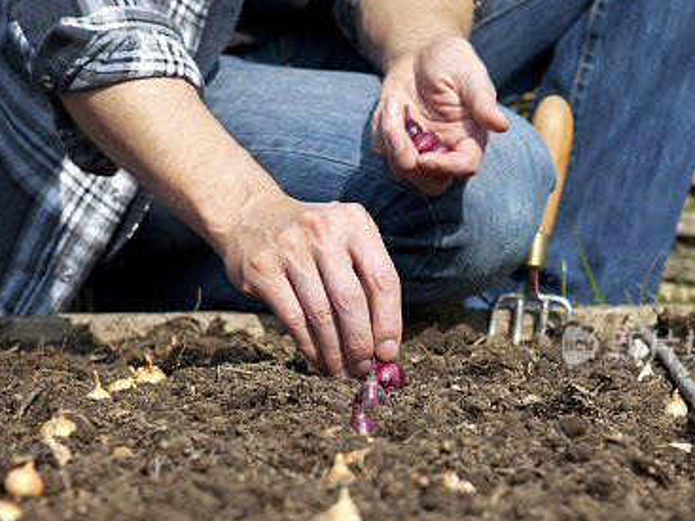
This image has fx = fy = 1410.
Distance of the blue jeans at (550,29) from the lens? A rough figure will do.
Answer:
5 feet
Identify the one closer to the camera: the hand fork at (536,254) or the surface at (631,167).
Answer:
The hand fork at (536,254)
What is the distance between the camera and the surface at (529,182)? A rough figure will do.
Answer:
4 feet
Which is closer: the surface at (663,10), the surface at (375,387)?
Answer:
The surface at (375,387)
how far is it the blue jeans at (550,29) to the hand fork at (536,254)
A rough figure will do.
Answer:
1 foot
